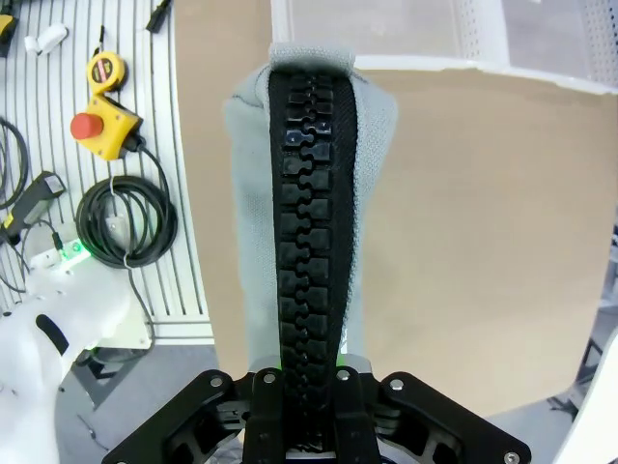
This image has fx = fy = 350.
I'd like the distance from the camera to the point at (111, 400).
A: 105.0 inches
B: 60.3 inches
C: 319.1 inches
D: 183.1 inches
B: 60.3 inches
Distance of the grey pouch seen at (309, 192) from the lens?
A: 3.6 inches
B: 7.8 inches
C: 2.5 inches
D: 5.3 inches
A: 3.6 inches
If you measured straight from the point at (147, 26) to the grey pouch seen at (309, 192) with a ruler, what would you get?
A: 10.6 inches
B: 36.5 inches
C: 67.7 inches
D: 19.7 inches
D: 19.7 inches
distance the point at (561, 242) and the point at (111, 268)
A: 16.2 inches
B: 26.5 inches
B: 26.5 inches
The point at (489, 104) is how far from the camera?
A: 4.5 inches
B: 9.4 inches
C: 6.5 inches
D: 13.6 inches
D: 13.6 inches
